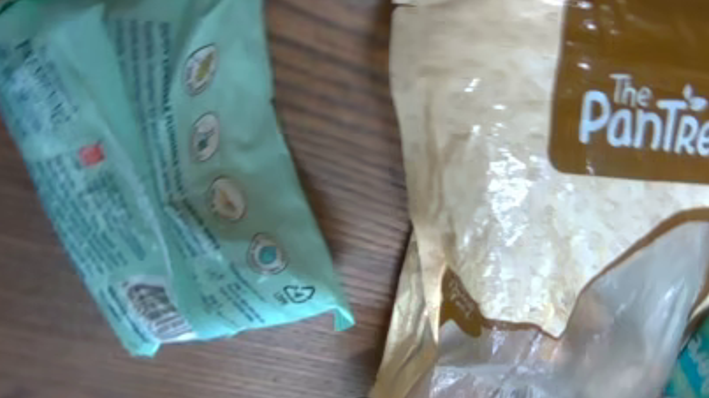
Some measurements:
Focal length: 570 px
Along the viewing direction, how far away is pixel (354, 365)? No need to be exact.
0.22 metres
camera to pixel (667, 76) distance pls
No need to be exact.
0.15 metres
Need to know the nearer one: pixel (614, 247) or pixel (30, 229).
pixel (614, 247)
More than 0.09 metres between the camera and pixel (560, 115)?
yes
Quick one: depth of pixel (169, 330)? No need to be exact.
0.19 metres
Give me the range from the camera to pixel (488, 103). No need to be exact.
0.15 metres
